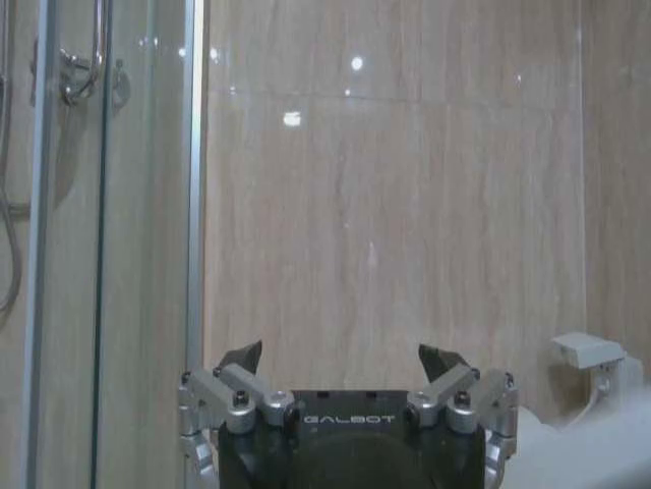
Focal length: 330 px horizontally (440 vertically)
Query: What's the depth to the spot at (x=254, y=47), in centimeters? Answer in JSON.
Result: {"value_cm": 88.4}
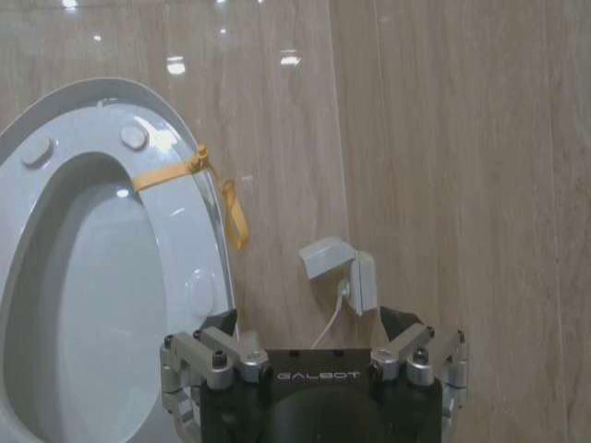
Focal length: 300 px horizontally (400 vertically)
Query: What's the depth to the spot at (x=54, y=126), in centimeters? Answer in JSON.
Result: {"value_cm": 42.9}
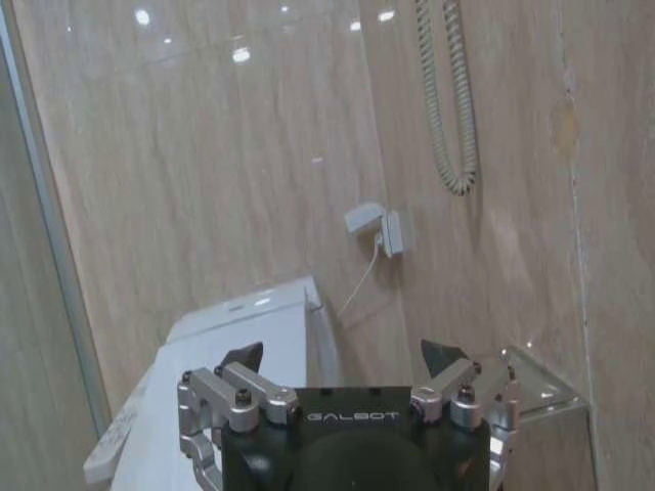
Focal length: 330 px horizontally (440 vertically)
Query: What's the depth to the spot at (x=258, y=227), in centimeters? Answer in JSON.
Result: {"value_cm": 101.5}
